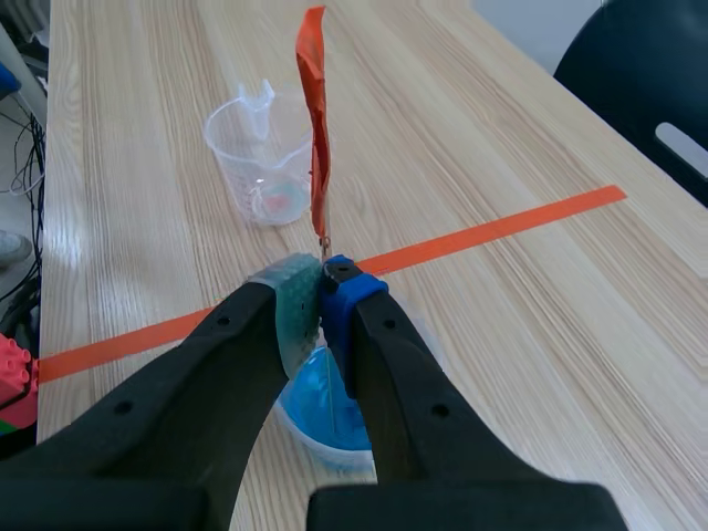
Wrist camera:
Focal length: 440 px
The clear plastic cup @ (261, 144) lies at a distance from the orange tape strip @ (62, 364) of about 24.3 cm.
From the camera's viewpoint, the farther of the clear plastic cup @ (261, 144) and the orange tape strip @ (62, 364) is the clear plastic cup.
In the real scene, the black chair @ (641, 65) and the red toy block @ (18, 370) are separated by 77.1 cm, point to point.
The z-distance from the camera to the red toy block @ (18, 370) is 29.5 cm.
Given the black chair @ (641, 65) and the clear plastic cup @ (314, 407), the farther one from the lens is the black chair.
